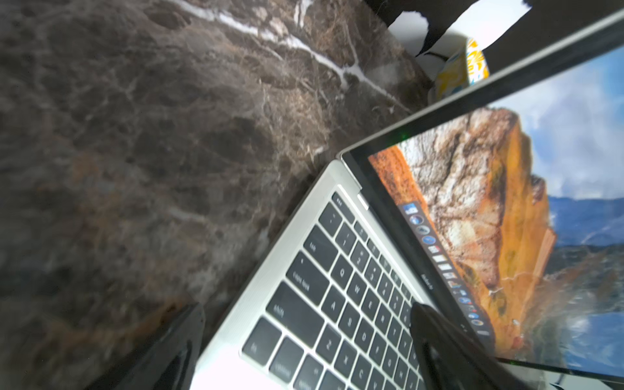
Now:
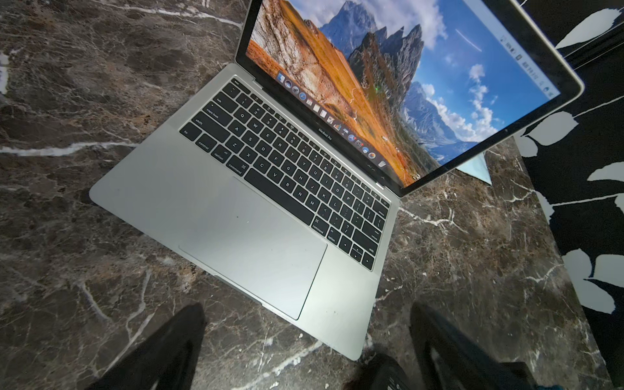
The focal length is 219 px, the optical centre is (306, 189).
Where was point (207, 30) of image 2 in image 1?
[298, 76]
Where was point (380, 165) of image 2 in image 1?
[480, 332]
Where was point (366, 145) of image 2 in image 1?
[479, 314]
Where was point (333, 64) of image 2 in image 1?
[523, 240]
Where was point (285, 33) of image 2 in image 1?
[474, 171]
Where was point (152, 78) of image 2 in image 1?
[192, 194]
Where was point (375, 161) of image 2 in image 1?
[476, 327]
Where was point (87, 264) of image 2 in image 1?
out of view
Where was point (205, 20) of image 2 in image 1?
[296, 54]
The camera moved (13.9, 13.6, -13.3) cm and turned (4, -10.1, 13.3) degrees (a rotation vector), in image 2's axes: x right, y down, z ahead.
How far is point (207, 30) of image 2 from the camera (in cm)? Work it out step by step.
Same point in image 1: (298, 76)
Lens distortion: small, but non-square pixels can throw off triangulation
Depth by eye ~ 29.5 cm
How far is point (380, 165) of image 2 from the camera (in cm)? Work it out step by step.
Same point in image 1: (480, 332)
Lens distortion: small, but non-square pixels can throw off triangulation
Depth by eye ~ 31.4 cm
